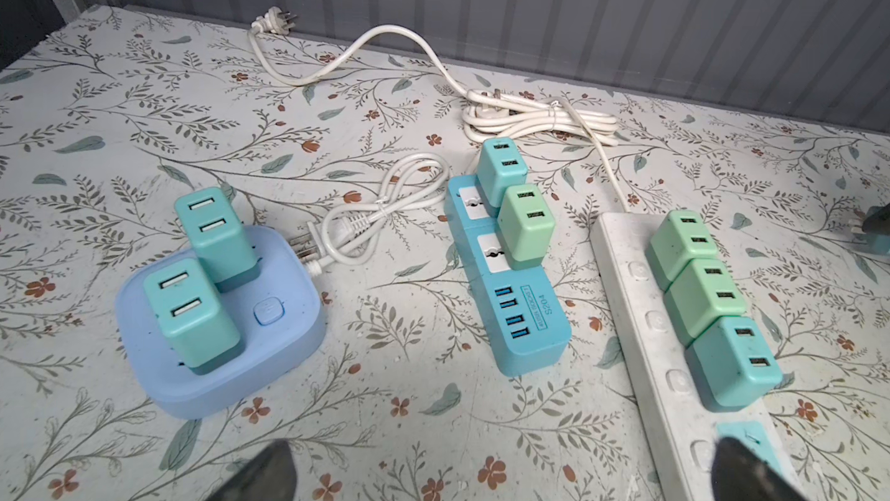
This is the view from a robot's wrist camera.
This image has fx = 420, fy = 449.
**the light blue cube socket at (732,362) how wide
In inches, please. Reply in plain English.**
In reality, the light blue cube socket at (732,362) is 1.9 inches wide.

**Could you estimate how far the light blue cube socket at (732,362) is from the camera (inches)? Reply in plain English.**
The range from the camera to the light blue cube socket at (732,362) is 9.8 inches.

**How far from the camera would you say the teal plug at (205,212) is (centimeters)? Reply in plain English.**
The camera is separated from the teal plug at (205,212) by 23.9 centimeters.

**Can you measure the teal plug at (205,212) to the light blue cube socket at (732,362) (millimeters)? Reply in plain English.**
Going straight from the teal plug at (205,212) to the light blue cube socket at (732,362) covers 317 millimeters.

